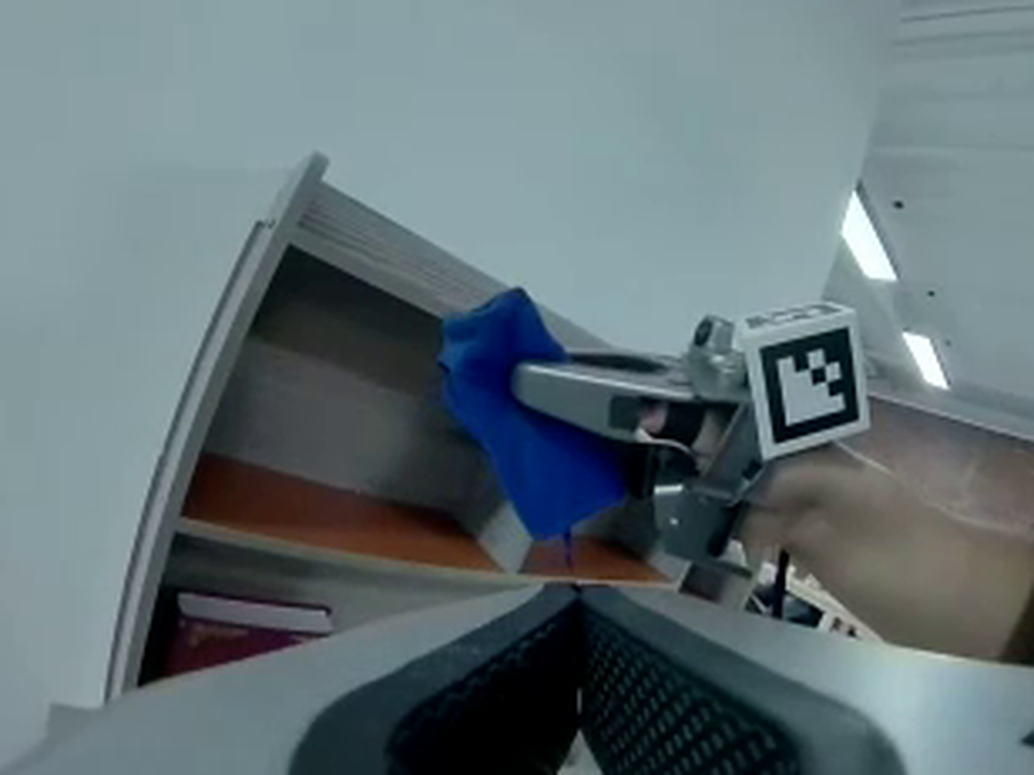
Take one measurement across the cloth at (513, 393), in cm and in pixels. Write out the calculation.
Real size ≈ 14.2 cm
Opposite edges: (468, 313), (584, 520)
Size in pixels = √((584 − 468)² + (520 − 313)²) = 237 px
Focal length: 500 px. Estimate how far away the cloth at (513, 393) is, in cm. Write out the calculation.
Distance from the camera = focal length × real size ÷ size in pixels = 500 × 14.2 ÷ 237 = 30.0 cm
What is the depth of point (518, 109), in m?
0.524
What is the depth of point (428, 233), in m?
0.488
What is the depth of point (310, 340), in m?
0.436
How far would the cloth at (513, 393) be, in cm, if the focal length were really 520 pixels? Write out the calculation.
Distance from the camera = focal length × real size ÷ size in pixels = 520 × 14.2 ÷ 237 = 31.2 cm
